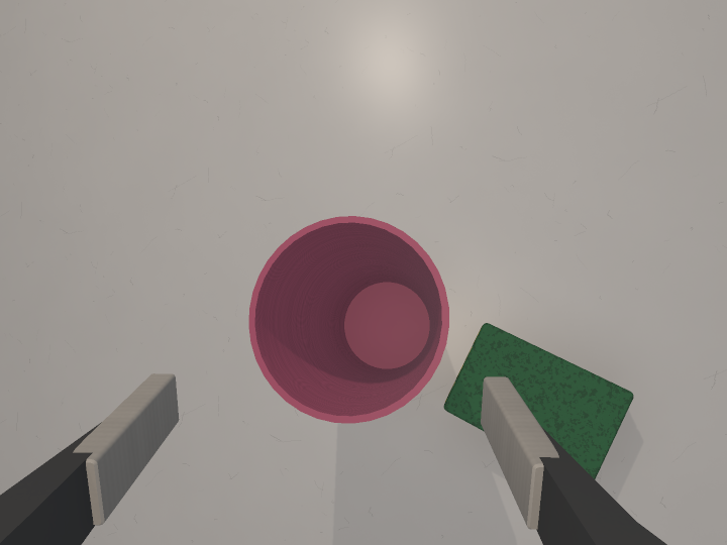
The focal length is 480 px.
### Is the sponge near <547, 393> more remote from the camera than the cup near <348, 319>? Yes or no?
no

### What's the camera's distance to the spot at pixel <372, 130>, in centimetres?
33.8

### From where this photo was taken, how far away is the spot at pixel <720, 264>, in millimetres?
280

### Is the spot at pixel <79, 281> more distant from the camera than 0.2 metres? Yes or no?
yes

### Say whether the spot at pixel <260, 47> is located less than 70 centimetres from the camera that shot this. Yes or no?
yes

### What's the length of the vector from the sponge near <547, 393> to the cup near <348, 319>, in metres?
0.129

